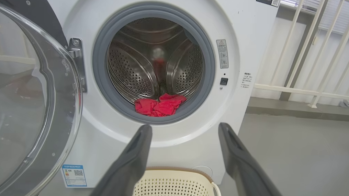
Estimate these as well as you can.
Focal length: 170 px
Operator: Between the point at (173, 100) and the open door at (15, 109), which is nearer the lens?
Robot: open door at (15, 109)
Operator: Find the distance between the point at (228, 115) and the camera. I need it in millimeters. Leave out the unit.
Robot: 543
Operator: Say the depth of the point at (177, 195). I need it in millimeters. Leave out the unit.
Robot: 617
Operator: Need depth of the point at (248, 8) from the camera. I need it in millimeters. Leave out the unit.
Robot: 428
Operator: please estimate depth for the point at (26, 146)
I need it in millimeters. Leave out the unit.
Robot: 325
